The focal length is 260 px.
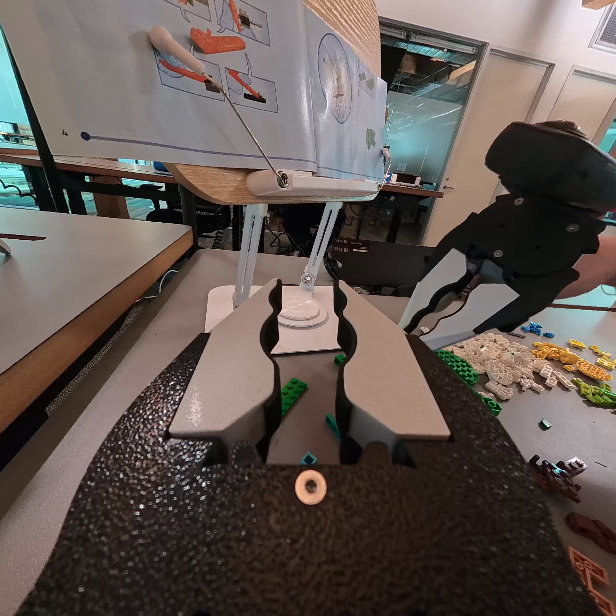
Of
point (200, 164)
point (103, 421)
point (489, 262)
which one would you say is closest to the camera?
point (200, 164)

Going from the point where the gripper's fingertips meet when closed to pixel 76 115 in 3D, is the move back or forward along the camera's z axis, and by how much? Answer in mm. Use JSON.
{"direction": "back", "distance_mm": 38}

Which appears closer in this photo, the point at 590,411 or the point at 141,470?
the point at 141,470

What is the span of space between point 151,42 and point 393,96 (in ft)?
13.84

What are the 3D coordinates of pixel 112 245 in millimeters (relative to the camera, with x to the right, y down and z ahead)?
(-273, -87, 361)

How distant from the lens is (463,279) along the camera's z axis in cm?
22.1

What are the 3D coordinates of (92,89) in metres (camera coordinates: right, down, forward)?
(-0.097, -0.098, 0.116)

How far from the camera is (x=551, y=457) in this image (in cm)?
20.6

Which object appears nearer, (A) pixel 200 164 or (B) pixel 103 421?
(A) pixel 200 164

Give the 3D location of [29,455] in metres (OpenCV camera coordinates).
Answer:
(-0.170, 0.090, 0.158)

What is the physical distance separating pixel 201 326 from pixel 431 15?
438.8 cm

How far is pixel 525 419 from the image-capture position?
23.8 cm

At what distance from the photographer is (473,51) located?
10.183 ft

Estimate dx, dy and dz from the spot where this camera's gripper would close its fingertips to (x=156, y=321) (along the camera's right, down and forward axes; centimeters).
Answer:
(-17.4, 3.1, 14.4)

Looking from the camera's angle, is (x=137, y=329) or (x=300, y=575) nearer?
(x=300, y=575)

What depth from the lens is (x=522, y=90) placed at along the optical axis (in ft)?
10.93

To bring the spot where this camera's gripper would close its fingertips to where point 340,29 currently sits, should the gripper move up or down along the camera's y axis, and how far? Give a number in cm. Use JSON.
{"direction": "up", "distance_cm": 26.0}

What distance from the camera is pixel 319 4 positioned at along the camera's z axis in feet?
0.74

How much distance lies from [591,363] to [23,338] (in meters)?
0.59

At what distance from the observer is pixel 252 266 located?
0.883 feet

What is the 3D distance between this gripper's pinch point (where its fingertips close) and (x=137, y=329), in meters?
0.23

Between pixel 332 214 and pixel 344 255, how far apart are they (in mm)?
189

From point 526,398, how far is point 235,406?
31.8 centimetres

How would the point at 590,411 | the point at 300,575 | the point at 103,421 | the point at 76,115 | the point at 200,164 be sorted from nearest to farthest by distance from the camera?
the point at 300,575 < the point at 76,115 < the point at 200,164 < the point at 103,421 < the point at 590,411

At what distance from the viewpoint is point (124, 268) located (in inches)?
11.82

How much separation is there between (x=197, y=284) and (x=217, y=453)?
1.208ft

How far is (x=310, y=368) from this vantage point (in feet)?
0.85
